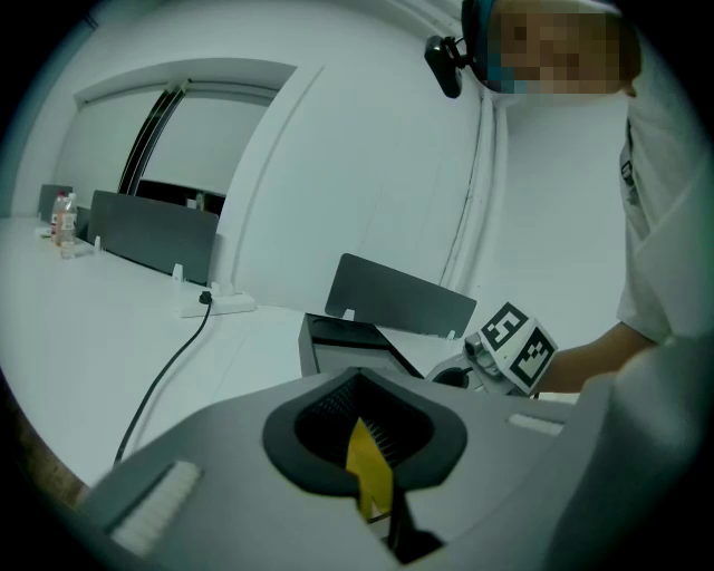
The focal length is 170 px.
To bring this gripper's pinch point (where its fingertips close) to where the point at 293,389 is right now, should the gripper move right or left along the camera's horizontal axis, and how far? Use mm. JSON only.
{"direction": "left", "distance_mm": 38}

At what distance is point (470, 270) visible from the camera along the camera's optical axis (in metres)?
0.918

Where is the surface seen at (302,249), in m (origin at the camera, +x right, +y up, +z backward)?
(-0.215, 0.139, -0.640)

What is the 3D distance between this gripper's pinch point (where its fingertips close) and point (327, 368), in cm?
17.8

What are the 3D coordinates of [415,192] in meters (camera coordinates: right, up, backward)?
(0.281, 0.446, -0.732)

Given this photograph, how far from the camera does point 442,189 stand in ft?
2.532

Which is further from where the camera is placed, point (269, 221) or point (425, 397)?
point (269, 221)

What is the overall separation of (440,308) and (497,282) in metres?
0.434

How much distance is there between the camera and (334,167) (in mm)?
603

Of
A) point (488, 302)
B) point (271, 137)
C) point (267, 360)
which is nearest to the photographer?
point (267, 360)

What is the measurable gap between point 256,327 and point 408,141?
1009 millimetres

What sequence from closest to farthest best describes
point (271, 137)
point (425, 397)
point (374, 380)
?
point (425, 397) < point (374, 380) < point (271, 137)

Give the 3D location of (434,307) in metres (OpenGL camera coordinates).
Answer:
(0.359, -0.106, -0.739)

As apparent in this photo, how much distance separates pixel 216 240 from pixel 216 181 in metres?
0.384

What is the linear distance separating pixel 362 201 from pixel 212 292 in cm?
63.4

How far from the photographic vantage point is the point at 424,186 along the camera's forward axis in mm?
739

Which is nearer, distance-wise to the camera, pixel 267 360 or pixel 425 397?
pixel 425 397

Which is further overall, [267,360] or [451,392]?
[267,360]

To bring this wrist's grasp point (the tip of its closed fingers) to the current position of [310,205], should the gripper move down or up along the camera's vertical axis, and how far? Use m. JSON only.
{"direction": "up", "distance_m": 0.362}

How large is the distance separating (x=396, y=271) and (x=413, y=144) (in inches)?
26.17

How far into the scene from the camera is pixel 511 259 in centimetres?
77.5

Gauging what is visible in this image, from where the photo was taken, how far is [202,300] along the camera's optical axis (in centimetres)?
33.2

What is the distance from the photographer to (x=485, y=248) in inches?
33.48

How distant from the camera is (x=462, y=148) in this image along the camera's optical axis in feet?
2.496

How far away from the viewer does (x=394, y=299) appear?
0.670 m

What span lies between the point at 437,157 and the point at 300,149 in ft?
2.285

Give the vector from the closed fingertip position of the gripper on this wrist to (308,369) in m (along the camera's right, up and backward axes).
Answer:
(-0.089, -0.089, -0.148)
